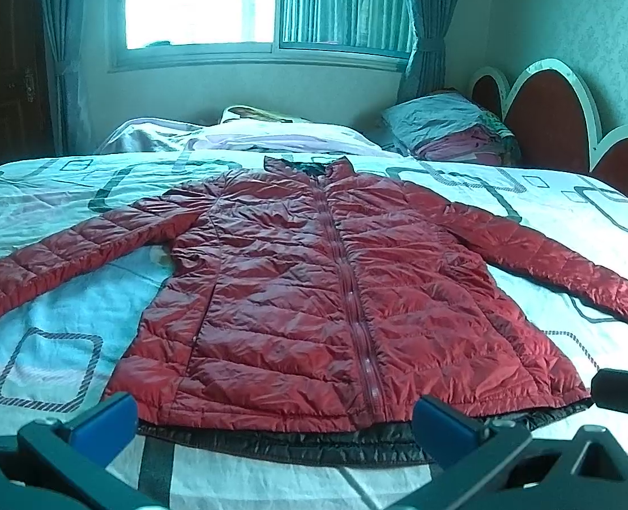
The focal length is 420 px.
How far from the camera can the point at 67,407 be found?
1.034 ft

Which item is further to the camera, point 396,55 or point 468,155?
point 396,55

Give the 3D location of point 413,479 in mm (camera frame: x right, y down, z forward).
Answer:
(82, 175, 293)

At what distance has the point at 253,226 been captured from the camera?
23.60 inches

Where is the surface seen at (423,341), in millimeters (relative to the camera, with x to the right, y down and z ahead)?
(110, 84, 404)

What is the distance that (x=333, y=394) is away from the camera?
13.54 inches

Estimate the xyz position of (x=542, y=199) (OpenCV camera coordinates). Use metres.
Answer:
(0.530, -0.139, 0.874)

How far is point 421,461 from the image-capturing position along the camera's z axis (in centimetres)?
30.5

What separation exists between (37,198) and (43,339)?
417mm

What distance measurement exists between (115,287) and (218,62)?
71.81 inches

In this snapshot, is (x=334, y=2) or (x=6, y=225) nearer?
(x=6, y=225)

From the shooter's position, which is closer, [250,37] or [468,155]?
[468,155]

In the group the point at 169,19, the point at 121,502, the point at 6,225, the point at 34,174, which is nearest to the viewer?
the point at 121,502

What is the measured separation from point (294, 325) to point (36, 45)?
84.56 inches

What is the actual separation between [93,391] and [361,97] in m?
2.123

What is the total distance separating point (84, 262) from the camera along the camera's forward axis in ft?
1.583

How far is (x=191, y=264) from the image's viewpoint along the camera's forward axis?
501 millimetres

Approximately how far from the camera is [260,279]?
491mm

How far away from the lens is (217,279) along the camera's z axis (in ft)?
1.592

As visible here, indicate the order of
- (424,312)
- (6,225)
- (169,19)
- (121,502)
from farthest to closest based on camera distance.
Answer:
(169,19) > (6,225) > (424,312) > (121,502)

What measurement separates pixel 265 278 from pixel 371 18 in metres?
2.077

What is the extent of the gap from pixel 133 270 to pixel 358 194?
39.9cm

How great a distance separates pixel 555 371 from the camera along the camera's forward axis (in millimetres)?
381
